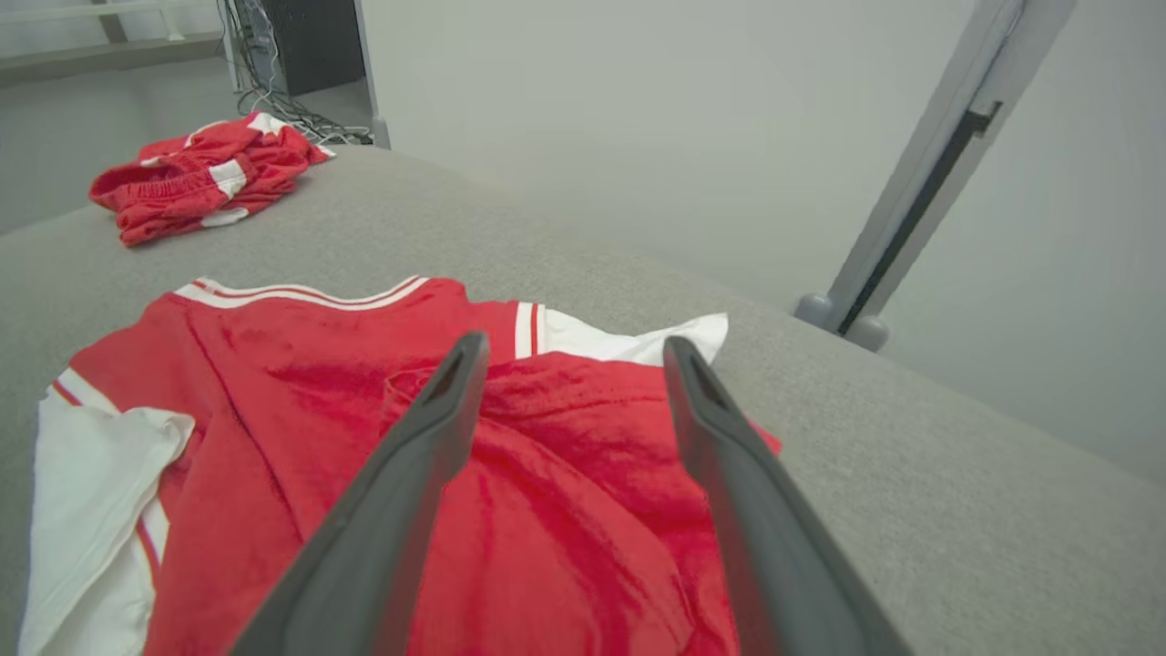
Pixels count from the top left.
The length of the red garment at (208, 176) is about 18.3 cm.
